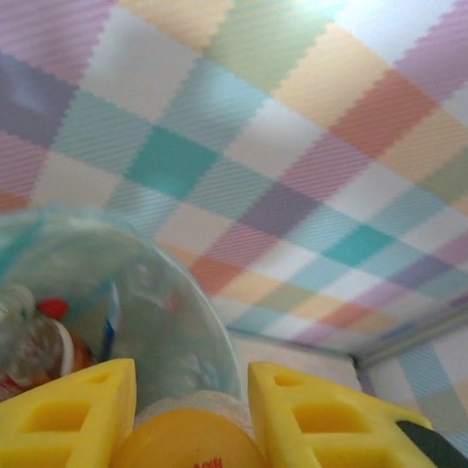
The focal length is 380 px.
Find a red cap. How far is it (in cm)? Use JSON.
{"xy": [53, 308], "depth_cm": 37.5}
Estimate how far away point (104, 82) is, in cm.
37.4
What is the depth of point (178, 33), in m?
0.344
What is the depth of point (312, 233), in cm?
58.1
